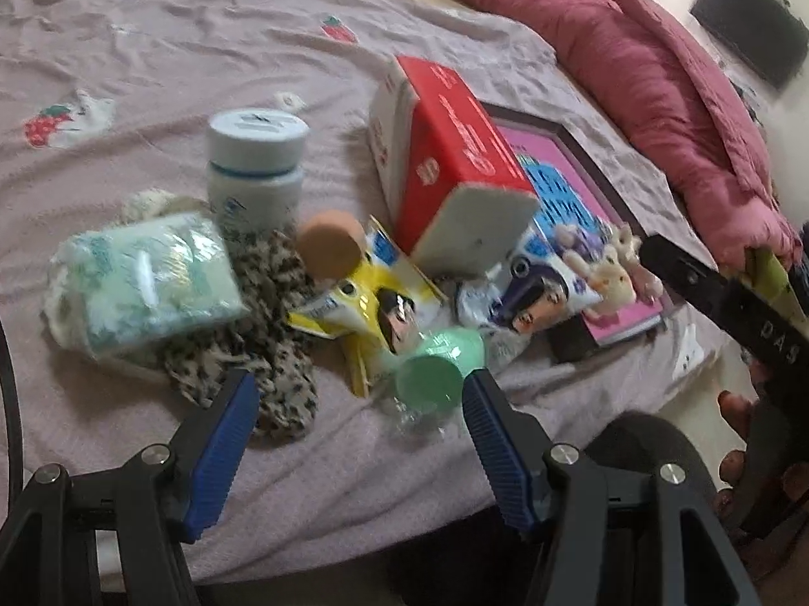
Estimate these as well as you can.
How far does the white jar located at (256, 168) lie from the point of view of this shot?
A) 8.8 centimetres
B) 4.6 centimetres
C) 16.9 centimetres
C) 16.9 centimetres
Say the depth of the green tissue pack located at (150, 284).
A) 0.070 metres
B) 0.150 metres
B) 0.150 metres
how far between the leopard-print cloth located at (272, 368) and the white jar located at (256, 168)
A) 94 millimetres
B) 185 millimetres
A) 94 millimetres
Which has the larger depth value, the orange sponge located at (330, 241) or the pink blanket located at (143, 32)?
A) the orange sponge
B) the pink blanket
B) the pink blanket
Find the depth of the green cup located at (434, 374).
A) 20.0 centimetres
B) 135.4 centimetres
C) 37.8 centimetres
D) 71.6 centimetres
A) 20.0 centimetres
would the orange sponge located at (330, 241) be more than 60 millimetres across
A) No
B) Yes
A) No
